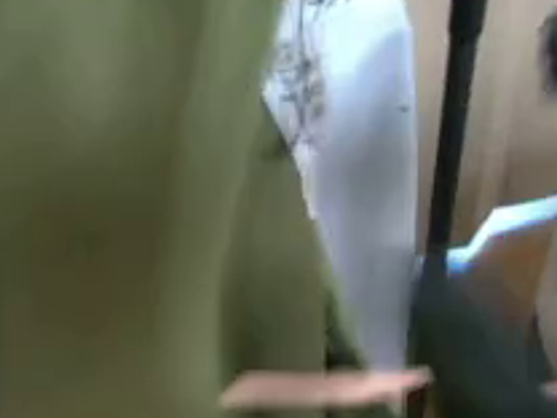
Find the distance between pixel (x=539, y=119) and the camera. Roughly 130 cm.
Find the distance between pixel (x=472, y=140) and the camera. Roughly 124 cm.
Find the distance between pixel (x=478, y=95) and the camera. Roughly 118 cm.
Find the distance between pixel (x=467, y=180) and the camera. Roughly 129 cm.
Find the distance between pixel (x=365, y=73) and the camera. Roughly 39 cm.
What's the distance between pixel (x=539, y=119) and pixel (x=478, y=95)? Roughly 16 cm.
